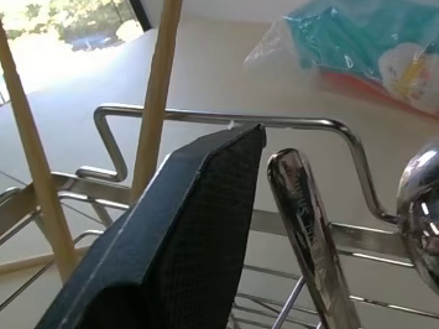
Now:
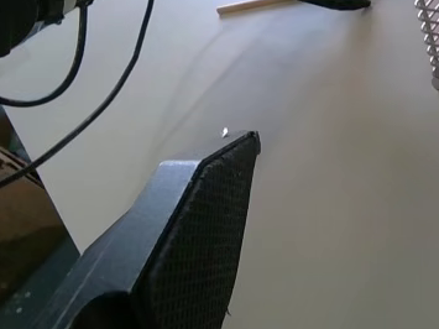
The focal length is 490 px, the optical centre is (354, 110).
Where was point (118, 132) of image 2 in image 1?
out of view
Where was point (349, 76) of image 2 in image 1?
out of view
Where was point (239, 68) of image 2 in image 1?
out of view
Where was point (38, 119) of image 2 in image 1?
out of view
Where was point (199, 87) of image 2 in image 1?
out of view
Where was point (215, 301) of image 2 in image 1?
on the gripper
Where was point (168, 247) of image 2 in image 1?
on the gripper
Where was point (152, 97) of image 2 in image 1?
out of view
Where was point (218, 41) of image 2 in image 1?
out of view
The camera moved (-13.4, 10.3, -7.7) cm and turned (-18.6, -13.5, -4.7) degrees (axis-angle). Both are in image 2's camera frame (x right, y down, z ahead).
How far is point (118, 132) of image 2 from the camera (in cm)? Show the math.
Match in image 1: out of view, so can't triangulate
Depth ~ 45.3 cm
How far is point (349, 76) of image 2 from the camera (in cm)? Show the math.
Match in image 1: out of view, so can't triangulate
Depth ~ 41.4 cm
